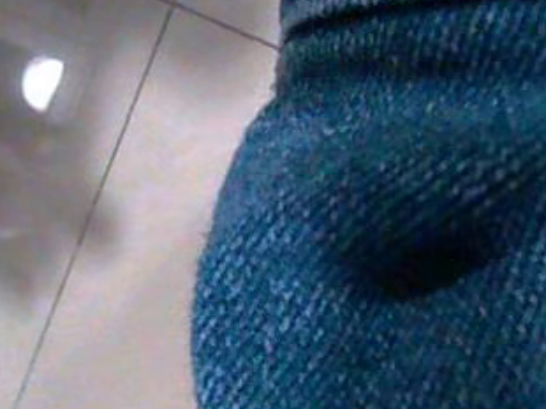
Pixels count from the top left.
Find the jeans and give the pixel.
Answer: (455, 242)
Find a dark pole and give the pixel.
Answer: This image doesn't seem to have a dark pole in it.
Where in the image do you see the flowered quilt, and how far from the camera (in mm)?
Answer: I don't see a flowered quilt.
